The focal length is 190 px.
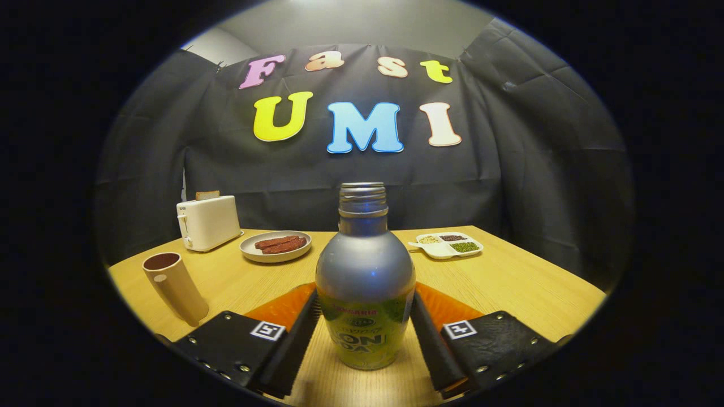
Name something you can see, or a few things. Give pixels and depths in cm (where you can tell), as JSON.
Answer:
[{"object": "wooden table", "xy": [508, 277], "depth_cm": 24.0}, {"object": "white toaster", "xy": [208, 221], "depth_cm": 39.8}, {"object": "tall beige cup", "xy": [175, 285]}, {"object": "orange coaster", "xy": [283, 306], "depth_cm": 9.7}, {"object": "grey metal bottle", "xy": [365, 271], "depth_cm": 9.1}, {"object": "grey plate", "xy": [259, 255], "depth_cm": 34.0}]

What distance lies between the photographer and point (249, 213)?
723 mm

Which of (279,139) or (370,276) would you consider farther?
(279,139)

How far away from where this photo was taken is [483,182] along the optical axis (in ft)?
2.384

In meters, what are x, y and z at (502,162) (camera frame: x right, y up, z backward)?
(0.643, 0.264, -0.680)

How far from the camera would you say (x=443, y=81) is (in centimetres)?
70.4

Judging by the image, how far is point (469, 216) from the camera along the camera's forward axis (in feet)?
2.431

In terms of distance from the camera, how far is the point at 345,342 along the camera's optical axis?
0.102 meters

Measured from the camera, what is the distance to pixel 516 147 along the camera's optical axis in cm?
57.4

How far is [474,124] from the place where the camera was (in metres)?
0.726

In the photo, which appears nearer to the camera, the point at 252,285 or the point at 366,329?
the point at 366,329

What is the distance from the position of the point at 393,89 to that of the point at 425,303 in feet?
3.159

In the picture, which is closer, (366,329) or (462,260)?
(366,329)

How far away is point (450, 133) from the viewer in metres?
0.733

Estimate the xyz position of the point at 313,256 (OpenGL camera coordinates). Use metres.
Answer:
(-0.121, -0.118, -0.392)

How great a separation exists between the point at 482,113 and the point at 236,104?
1334 mm

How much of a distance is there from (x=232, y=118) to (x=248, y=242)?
807 millimetres

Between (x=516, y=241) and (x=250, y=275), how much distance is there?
36.59 inches
